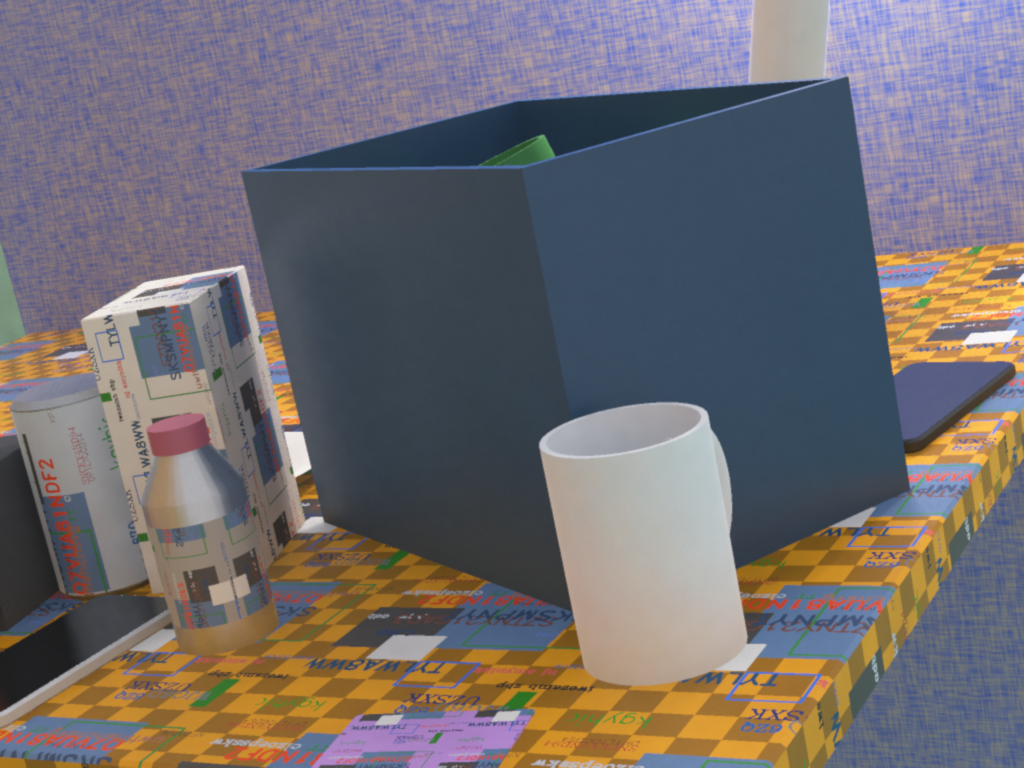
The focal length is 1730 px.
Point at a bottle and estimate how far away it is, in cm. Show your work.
Pixel: (205, 541)
Edges: (174, 417), (232, 650)
Size in the image = √((232 - 174)² + (650 - 417)²) = 240 px
Physical size ≈ 12.2 cm
Distance = focal length × physical size / size in the image = 1730 × 12.2 / 240 = 87.9 cm
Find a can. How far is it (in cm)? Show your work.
Pixel: (78, 488)
Edges: (49, 381), (105, 594)
Size in the image = √((105 - 49)² + (594 - 381)²) = 220 px
Physical size ≈ 12.8 cm
Distance = focal length × physical size / size in the image = 1730 × 12.8 / 220 = 100.7 cm
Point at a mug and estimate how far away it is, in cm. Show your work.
Pixel: (646, 542)
Edges: (623, 407), (678, 680)
Size in the image = √((678 - 623)² + (680 - 407)²) = 278 px
Physical size ≈ 12.7 cm
Distance = focal length × physical size / size in the image = 1730 × 12.7 / 278 = 79.0 cm
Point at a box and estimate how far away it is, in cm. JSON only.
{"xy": [190, 371], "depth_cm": 95.4}
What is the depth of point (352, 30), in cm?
167.5
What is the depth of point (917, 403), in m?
1.034
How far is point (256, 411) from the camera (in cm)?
101.9
